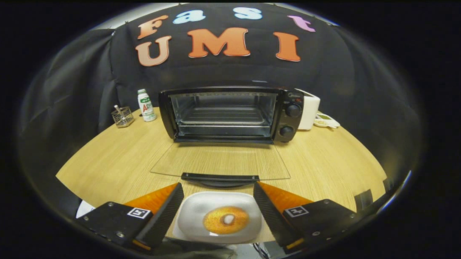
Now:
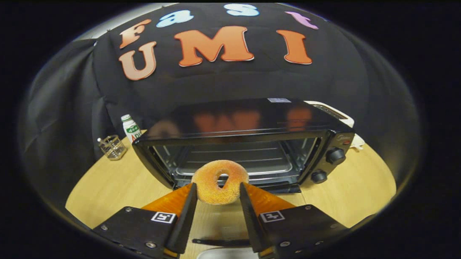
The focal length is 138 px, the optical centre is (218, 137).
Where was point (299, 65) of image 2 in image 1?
[288, 61]
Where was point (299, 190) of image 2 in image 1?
[272, 143]
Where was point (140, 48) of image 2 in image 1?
[157, 40]
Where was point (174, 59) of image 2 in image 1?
[185, 51]
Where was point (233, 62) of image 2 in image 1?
[233, 57]
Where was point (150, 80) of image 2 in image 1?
[161, 67]
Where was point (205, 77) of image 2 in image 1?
[208, 67]
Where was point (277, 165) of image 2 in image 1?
[253, 120]
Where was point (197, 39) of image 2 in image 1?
[205, 36]
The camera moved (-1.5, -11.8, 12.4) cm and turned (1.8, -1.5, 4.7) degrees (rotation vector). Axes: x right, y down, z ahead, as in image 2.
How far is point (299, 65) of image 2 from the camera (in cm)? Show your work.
In image 1: (288, 61)
Lens distortion: too large to triangulate
Depth: about 56.8 cm
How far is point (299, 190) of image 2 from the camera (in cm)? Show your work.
In image 1: (272, 143)
Lens distortion: too large to triangulate
Depth: about 23.8 cm
